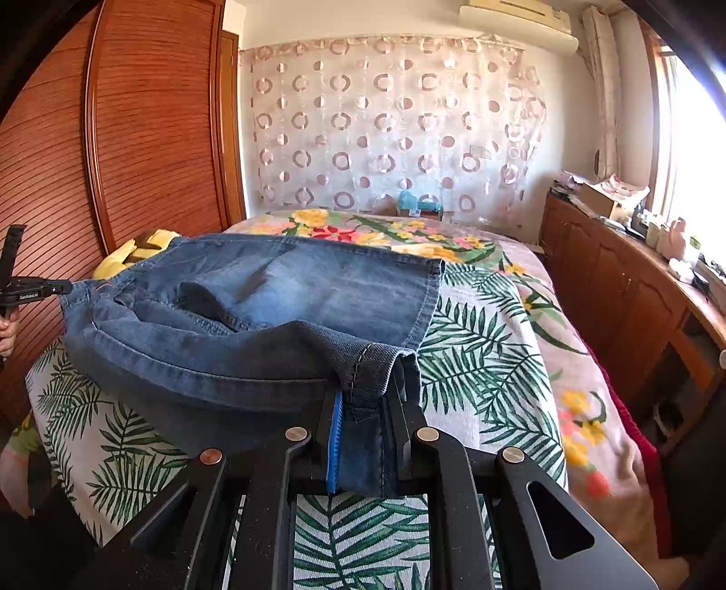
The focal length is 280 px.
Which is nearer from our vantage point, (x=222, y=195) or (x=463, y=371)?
(x=463, y=371)

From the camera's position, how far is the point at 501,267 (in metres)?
1.017

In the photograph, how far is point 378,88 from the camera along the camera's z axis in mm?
1465

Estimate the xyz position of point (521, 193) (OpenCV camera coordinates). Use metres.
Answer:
(1.157, -0.866, 1.658)

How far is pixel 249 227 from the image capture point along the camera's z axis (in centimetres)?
117.9

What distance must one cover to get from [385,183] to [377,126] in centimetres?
42.1

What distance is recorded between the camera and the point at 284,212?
1.366 m

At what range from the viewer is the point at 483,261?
1040 mm

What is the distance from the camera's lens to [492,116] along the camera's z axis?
1.399 m

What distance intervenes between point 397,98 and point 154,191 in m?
1.585

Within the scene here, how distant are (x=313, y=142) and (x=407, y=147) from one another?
0.672 m

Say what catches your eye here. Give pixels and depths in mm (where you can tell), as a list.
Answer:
- bed (490, 345): 324 mm
- pants (290, 291)

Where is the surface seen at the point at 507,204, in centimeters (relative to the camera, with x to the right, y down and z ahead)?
(105.4, -78.9, 172.7)

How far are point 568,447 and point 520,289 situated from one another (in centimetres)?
61.5

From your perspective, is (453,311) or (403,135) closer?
(453,311)

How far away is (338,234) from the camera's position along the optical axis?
1.183 m

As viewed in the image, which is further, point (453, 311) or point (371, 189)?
point (371, 189)

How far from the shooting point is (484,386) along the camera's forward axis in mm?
274
